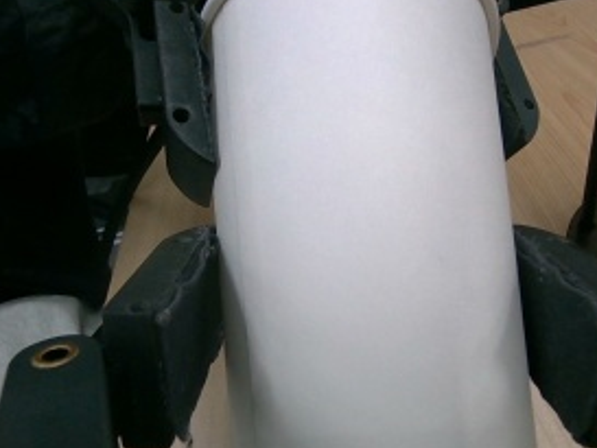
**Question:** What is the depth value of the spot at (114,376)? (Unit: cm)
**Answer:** ~6.7 centimeters

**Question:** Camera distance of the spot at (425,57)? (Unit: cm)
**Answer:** ~8.3 centimeters

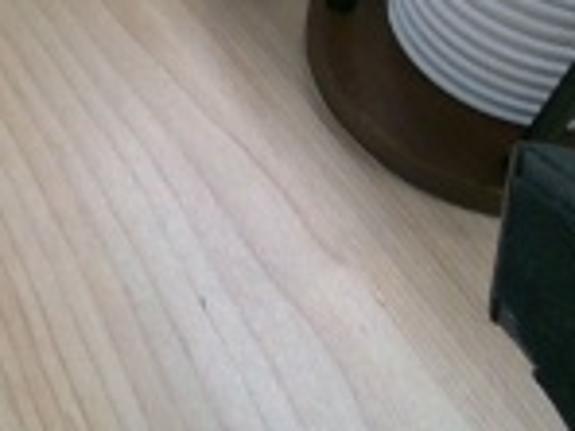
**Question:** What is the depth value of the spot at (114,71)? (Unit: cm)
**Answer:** ~22.7 centimeters

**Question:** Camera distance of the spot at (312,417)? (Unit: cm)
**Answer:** ~18.8 centimeters

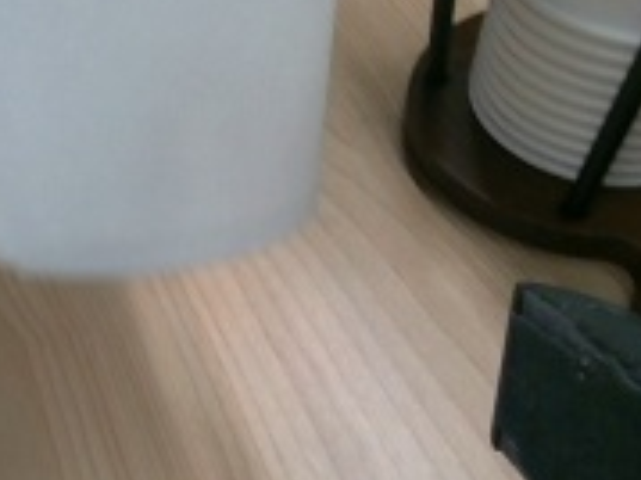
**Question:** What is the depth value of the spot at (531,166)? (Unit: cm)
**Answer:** ~24.5 centimeters

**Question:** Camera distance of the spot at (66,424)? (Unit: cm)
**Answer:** ~19.6 centimeters

